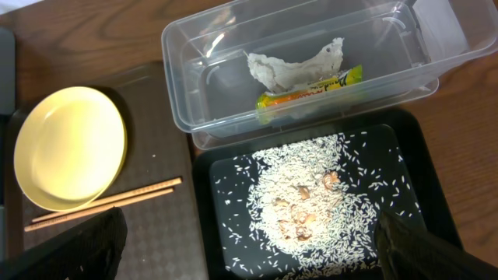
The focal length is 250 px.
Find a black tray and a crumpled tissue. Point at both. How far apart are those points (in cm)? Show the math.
Black tray: at (412, 171), depth ≈ 30.5 cm
Crumpled tissue: at (292, 65), depth ≈ 33.7 cm
Difference across the image ≈ 19.7 cm
Depth difference = 33.7 - 30.5 = 3.2 cm
Total distance = sqrt(difference across the image^2 + depth difference^2) = sqrt(19.7^2 + 3.2^2) = 20.0 cm
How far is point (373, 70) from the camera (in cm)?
34.2
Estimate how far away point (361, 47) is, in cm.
35.0
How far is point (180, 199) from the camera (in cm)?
35.0
